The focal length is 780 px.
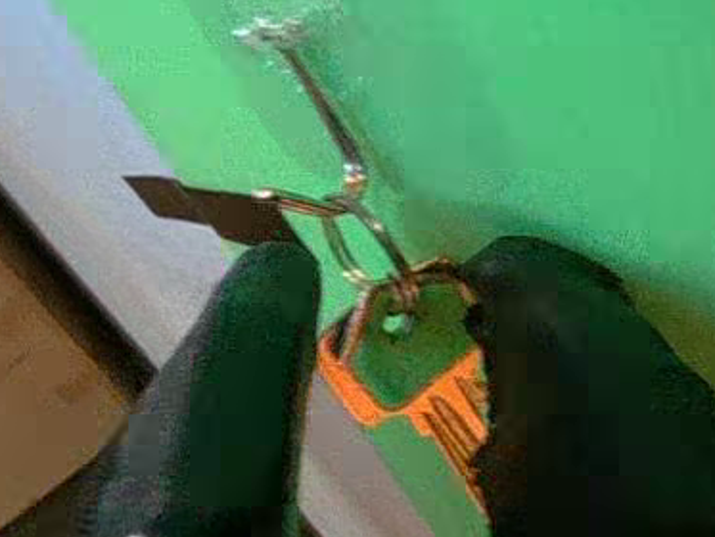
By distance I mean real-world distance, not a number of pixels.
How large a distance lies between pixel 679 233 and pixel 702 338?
16 mm

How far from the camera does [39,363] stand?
2.145 ft

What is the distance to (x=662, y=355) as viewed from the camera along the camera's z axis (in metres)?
0.077

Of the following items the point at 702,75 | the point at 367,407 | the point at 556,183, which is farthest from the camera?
the point at 367,407

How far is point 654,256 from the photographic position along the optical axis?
8.5 cm

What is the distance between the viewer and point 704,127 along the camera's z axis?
0.070 m

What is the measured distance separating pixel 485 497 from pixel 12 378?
0.646 m

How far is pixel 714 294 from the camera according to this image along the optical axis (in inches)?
3.26

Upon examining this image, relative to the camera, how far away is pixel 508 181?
0.308ft

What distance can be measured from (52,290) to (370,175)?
61.8 centimetres

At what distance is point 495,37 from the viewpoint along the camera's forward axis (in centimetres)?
7.9

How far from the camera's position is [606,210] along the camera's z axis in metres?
0.085

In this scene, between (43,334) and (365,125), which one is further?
(43,334)

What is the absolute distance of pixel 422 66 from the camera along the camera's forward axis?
9.0 cm

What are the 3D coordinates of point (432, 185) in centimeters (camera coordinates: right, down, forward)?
(1.0, -1.1, 10.5)

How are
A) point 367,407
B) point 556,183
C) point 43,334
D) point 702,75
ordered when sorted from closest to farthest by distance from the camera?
point 702,75, point 556,183, point 367,407, point 43,334

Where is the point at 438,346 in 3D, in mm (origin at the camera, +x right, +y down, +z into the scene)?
(11, 11, 114)

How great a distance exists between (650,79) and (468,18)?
0.020m

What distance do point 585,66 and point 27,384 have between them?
0.666m

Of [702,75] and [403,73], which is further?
[403,73]

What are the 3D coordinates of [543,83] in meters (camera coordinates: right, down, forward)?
(0.019, -0.019, 0.079)

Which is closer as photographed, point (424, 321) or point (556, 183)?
point (556, 183)

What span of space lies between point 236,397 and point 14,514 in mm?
719
